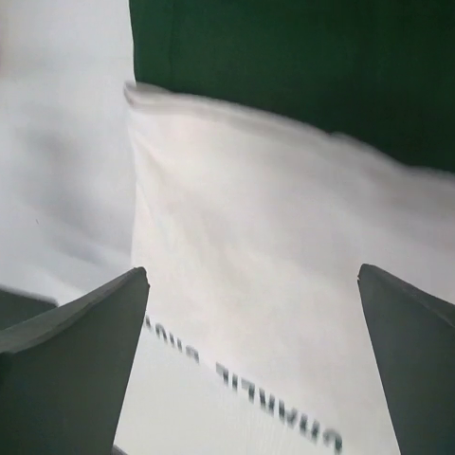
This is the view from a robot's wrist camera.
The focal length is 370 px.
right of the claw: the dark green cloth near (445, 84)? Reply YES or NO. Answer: YES.
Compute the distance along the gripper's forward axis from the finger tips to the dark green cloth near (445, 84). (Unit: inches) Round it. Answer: Approx. 4 in.
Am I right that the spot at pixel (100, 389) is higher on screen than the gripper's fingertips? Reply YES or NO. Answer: NO.
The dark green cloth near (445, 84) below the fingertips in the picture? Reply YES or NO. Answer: NO.
